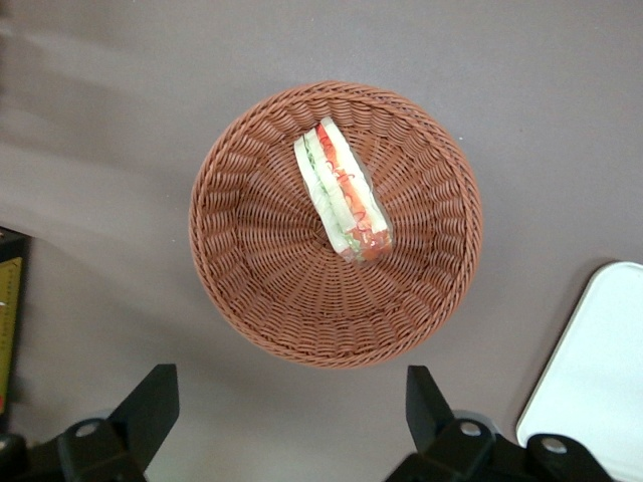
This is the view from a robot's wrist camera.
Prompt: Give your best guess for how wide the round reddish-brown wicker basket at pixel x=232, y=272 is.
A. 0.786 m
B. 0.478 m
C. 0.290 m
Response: C

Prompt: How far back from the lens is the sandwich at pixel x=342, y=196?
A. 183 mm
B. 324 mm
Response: B

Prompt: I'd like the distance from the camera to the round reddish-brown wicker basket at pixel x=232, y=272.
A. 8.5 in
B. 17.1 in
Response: B

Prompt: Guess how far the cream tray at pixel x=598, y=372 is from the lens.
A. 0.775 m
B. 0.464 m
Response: B

